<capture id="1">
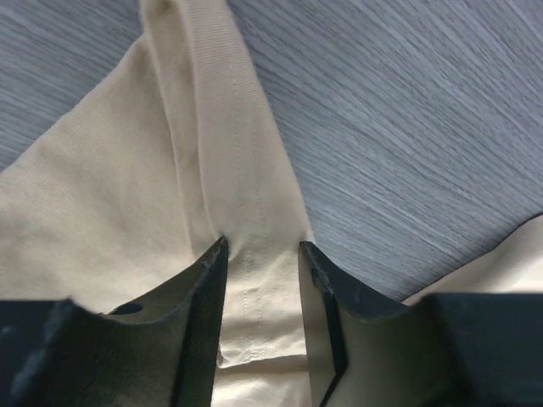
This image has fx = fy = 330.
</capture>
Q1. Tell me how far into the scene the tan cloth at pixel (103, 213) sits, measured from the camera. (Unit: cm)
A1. The tan cloth at pixel (103, 213) sits about 13.0 cm away.

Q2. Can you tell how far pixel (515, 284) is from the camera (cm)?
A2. I'd estimate 19.6 cm.

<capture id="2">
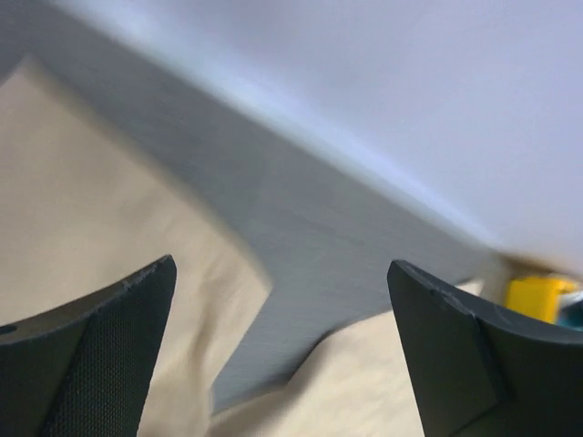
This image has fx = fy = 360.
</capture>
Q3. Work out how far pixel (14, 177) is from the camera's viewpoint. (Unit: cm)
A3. Depth: 15.5 cm.

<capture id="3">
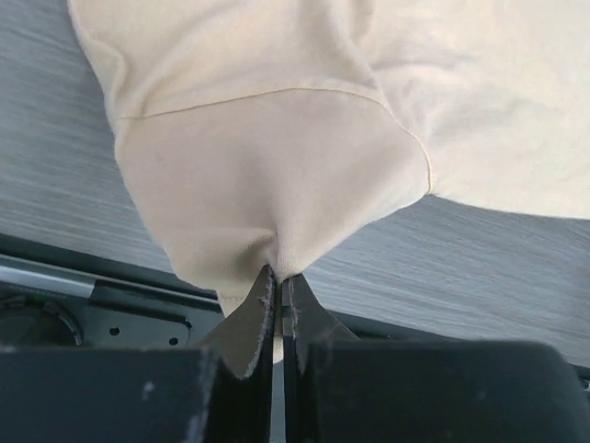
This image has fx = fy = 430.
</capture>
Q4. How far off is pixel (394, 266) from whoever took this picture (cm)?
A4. It's about 35.1 cm away.

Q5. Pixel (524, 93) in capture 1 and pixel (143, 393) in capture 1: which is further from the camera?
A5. Probably pixel (524, 93) in capture 1.

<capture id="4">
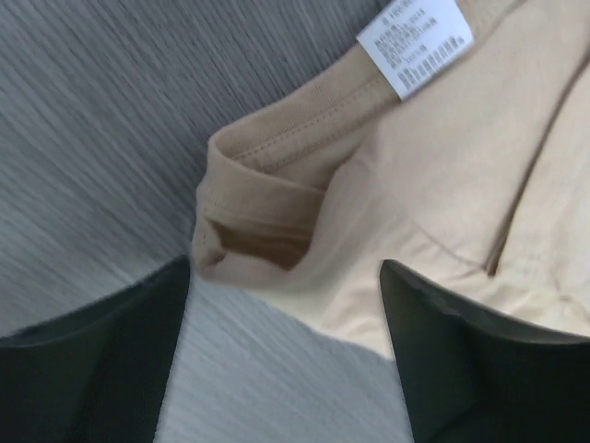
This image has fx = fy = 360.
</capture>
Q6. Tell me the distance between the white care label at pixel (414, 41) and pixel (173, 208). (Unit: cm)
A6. It's about 10.6 cm.

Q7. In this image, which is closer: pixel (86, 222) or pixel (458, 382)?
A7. Pixel (458, 382) is nearer.

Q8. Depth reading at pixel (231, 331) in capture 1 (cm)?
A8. About 16.6 cm.

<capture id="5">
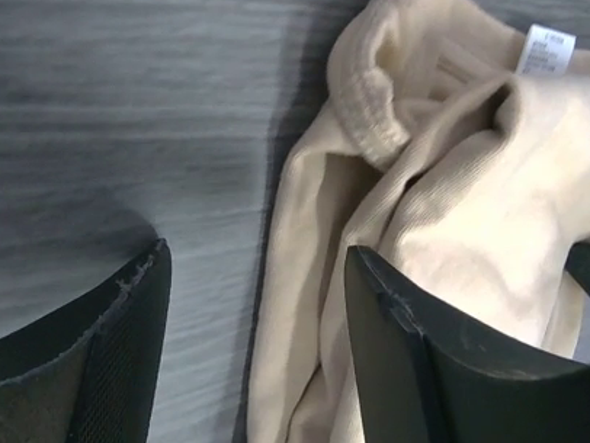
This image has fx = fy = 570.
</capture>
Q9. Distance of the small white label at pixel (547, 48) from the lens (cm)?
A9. 19.8 cm, roughly.

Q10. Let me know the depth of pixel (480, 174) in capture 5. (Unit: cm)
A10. It's roughly 15.5 cm from the lens.

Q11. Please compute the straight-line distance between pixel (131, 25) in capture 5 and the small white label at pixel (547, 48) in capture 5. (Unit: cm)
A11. They're about 14.8 cm apart.

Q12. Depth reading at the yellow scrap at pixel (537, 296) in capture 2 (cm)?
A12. Approximately 47.4 cm.

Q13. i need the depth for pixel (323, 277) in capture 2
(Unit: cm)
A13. About 27.8 cm.

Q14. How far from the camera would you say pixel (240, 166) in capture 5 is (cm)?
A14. Pixel (240, 166) in capture 5 sits about 15.5 cm away.

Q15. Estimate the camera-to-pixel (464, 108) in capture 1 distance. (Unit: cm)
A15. That's 15.1 cm.

